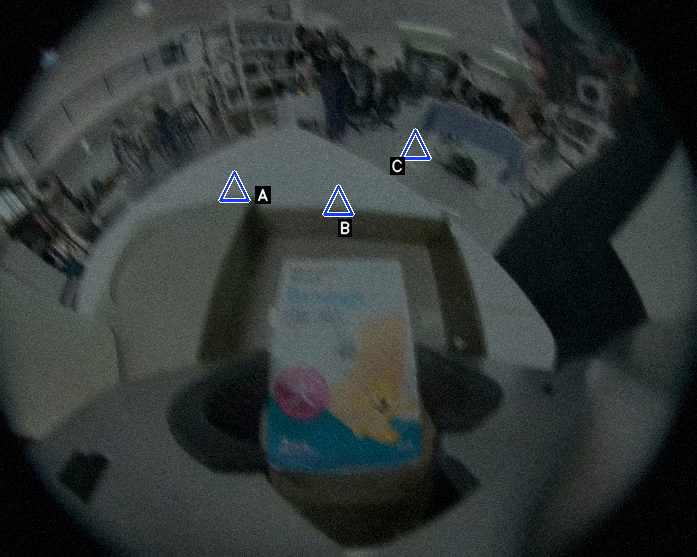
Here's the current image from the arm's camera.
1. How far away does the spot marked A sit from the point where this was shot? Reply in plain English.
From where the picture was taken, the spot marked A is about 0.22 m away.
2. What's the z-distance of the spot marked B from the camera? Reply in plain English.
The camera sees the spot marked B at a depth of 0.20 m.
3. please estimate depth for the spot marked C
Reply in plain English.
The spot marked C has a depth from the camera of 2.07 m.
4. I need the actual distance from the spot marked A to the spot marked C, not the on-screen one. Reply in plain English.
Going straight from the spot marked A to the spot marked C covers 2.93 m.
